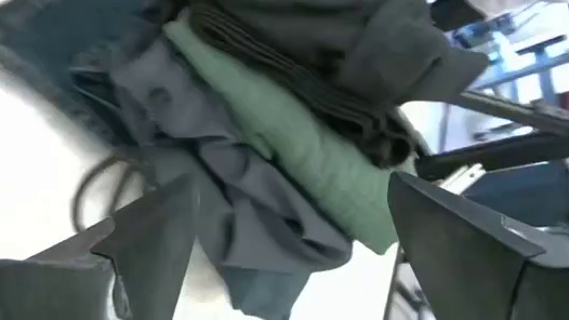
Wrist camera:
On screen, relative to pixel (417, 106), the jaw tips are lower.
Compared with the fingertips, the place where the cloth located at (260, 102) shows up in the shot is higher.
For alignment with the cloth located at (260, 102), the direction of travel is left.
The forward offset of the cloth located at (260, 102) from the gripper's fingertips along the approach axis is 0.099 m.
